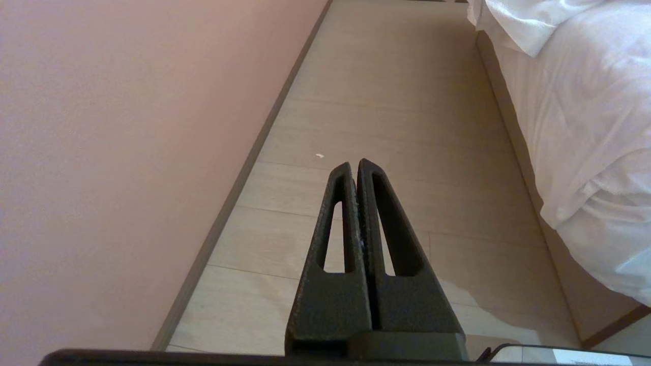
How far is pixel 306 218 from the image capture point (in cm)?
95.2

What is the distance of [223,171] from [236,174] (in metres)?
0.090

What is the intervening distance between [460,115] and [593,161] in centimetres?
89.0

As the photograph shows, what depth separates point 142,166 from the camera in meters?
0.576

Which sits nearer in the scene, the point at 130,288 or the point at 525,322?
the point at 130,288

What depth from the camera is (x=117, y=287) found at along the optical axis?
556 millimetres

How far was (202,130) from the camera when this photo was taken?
0.762 meters

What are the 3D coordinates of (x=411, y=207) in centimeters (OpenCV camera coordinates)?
(25.0, 5.3, 98.1)

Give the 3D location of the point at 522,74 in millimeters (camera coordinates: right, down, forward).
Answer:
(426, -251, 721)

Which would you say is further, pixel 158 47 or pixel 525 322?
pixel 525 322

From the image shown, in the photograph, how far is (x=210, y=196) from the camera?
842mm

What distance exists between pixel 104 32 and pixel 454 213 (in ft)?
2.967

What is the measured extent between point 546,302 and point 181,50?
0.982 m

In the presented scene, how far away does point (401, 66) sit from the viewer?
1550 mm

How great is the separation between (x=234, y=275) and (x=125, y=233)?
1.075 ft

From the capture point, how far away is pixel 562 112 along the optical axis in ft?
1.796

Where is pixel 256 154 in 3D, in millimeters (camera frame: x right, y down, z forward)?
(-236, -114, 1106)

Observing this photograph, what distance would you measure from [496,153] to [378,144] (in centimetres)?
40.6

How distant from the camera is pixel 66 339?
0.468 m

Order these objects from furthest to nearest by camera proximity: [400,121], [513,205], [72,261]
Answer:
[400,121], [513,205], [72,261]

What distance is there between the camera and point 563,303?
0.783m

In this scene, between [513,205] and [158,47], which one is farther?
[513,205]

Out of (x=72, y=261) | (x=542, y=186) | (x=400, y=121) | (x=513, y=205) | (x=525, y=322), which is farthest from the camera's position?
(x=400, y=121)
